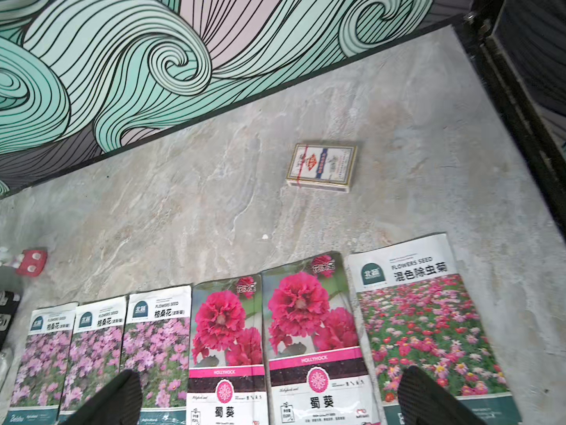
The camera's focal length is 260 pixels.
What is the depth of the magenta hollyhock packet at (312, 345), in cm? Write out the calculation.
Actual size: about 10.8 cm
Edge pixels: (266, 353), (358, 338)
Apparent size = sqrt((358 - 266)^2 + (353 - 338)^2) = 93 px
Distance = focal length * actual size / apparent size = 260 * 10.8 / 93 = 30.2 cm
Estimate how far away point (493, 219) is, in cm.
29.3
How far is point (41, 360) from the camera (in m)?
0.434
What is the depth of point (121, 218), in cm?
49.2
